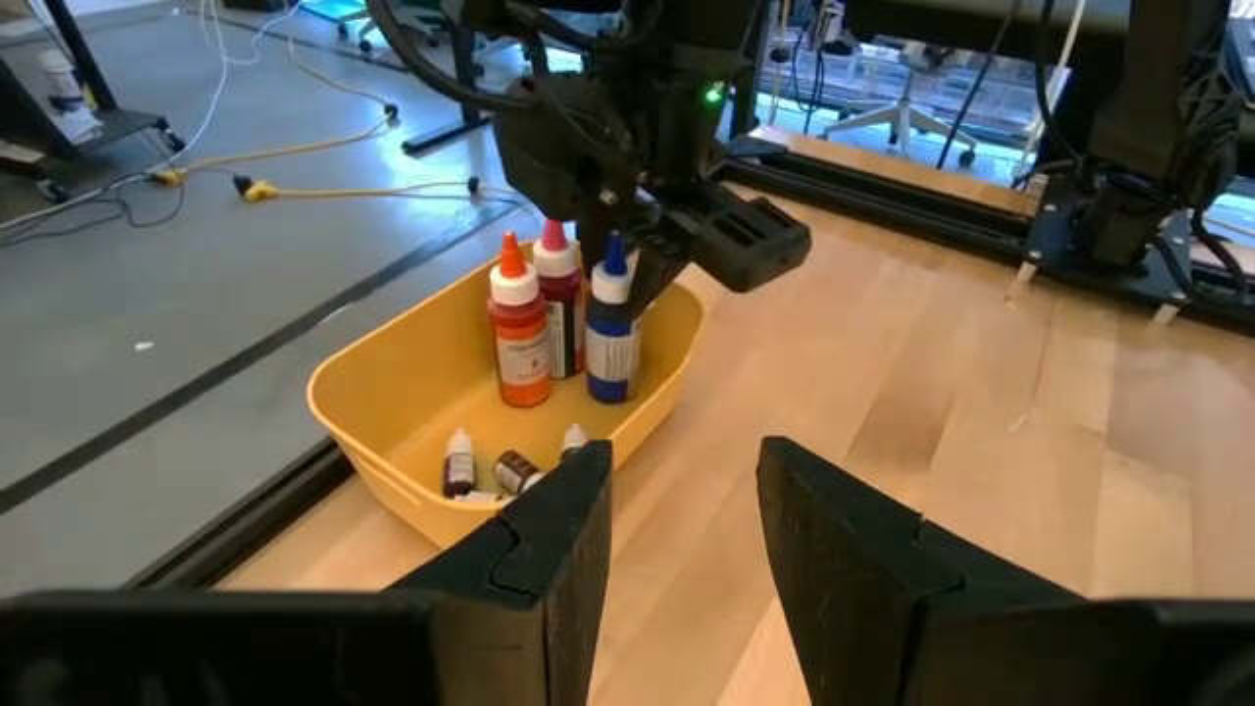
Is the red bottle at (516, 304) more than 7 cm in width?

no

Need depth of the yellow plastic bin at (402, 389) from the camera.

Somewhere near 38.2 cm.

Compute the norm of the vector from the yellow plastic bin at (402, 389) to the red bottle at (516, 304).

~8.7 cm

